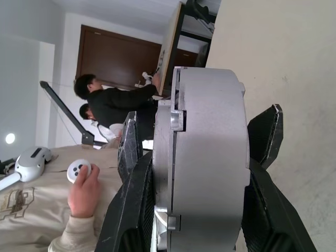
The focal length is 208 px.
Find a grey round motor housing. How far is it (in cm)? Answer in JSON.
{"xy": [210, 157], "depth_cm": 6.8}
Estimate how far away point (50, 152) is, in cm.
65.4
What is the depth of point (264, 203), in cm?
6.4
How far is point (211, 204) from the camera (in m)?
0.068
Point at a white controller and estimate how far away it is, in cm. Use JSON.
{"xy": [79, 169], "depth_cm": 52.7}
